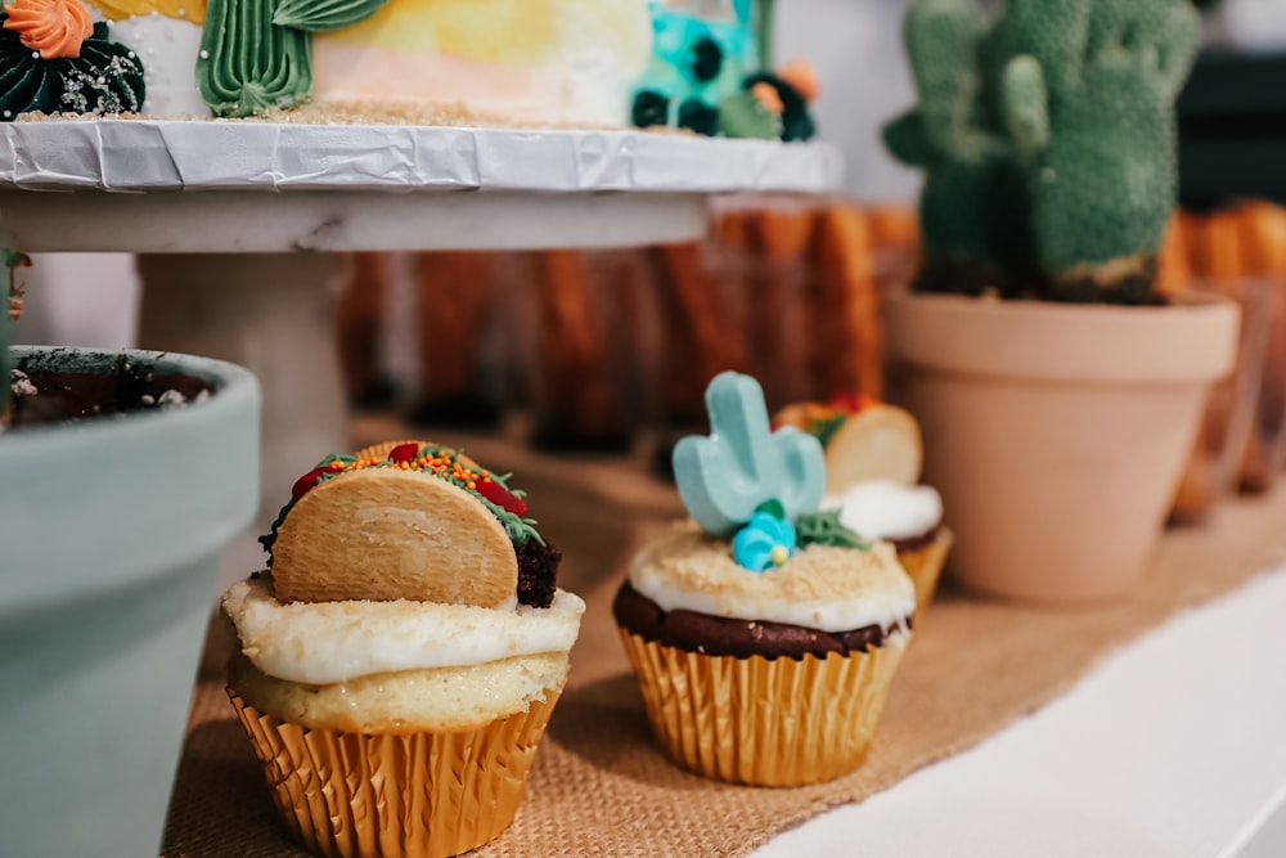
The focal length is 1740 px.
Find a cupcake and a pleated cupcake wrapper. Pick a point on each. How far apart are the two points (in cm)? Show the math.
Cupcake: pixel (760, 609), depth ~ 39.8 cm
Pleated cupcake wrapper: pixel (763, 711), depth ~ 40.2 cm
Gap across the image ~ 2.4 cm
Depth gap = 40.2 - 39.8 = 0.4 cm
Distance = sqrt(gap across the image**2 + depth gap**2) = sqrt(2.4**2 + 0.4**2) = 2.4 cm
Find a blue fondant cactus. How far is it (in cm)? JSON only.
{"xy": [746, 461], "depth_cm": 42.2}
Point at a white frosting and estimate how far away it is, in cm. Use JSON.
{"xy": [387, 634], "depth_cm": 35.0}
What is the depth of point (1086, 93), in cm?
50.2
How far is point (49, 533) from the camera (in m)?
0.278
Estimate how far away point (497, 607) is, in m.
0.364
